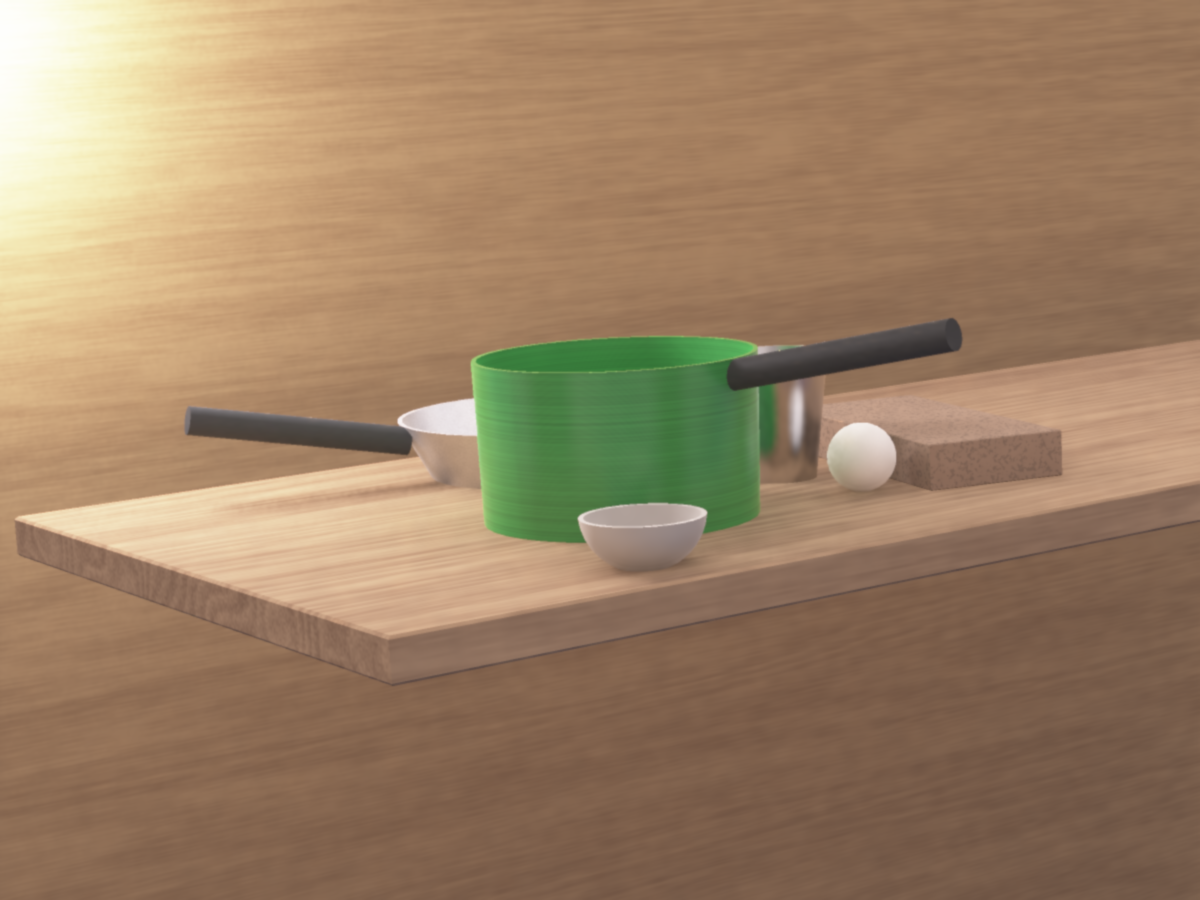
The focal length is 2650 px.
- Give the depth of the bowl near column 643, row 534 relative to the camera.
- 5.4 feet.
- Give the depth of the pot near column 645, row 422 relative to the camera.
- 5.7 feet.
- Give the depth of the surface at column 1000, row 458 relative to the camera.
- 6.3 feet.
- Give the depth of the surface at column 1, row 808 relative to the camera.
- 7.3 feet.
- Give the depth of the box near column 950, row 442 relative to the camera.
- 6.2 feet.
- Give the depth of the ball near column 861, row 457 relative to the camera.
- 6.2 feet.
